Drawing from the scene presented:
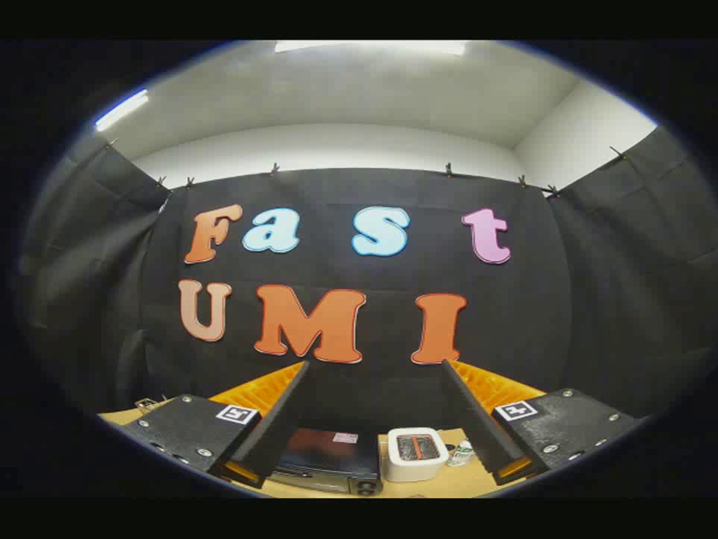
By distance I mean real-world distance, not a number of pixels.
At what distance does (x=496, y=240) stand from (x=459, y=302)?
0.297 m

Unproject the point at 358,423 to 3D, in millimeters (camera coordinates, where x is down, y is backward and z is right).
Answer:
(586, -665, -12)

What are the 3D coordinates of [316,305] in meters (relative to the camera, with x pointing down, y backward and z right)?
(0.126, -0.734, -0.130)

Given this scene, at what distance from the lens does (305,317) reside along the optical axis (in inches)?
28.64

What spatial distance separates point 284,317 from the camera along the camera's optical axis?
0.731 m

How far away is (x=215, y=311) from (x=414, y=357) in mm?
703

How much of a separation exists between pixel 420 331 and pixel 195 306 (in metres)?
0.815

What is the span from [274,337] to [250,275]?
0.814 ft

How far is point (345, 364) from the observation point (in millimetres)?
700

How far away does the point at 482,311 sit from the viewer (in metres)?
0.713

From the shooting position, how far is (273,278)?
2.509 ft

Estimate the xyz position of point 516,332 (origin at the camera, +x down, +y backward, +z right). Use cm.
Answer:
(24.7, -69.2, 54.0)

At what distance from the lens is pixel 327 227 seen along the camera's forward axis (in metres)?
0.781

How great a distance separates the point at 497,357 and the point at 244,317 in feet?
2.849

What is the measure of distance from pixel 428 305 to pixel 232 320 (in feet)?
2.158

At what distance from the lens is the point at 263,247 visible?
77.9 cm

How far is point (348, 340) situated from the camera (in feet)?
2.335

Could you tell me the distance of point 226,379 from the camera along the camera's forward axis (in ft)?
2.351
